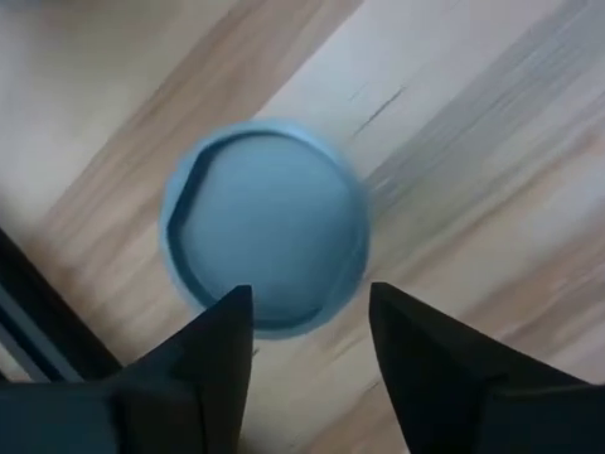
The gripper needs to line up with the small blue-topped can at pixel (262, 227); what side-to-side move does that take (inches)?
left: 0.5in
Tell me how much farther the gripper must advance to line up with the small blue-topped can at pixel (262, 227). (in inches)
1.0in
